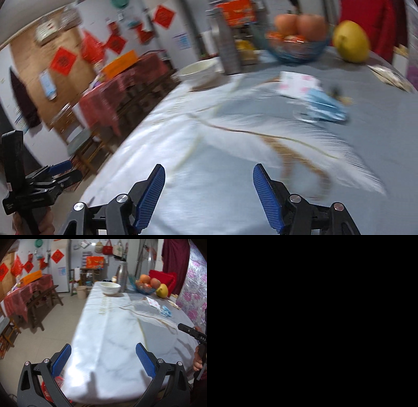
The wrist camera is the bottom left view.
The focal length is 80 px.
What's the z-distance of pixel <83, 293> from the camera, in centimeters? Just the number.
172.7
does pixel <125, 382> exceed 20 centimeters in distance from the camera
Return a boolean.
false
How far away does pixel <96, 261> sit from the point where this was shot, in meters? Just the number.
1.516
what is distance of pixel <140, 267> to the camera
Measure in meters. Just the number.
1.703
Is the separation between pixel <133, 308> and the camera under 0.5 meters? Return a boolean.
true
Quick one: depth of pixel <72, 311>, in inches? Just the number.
57.0
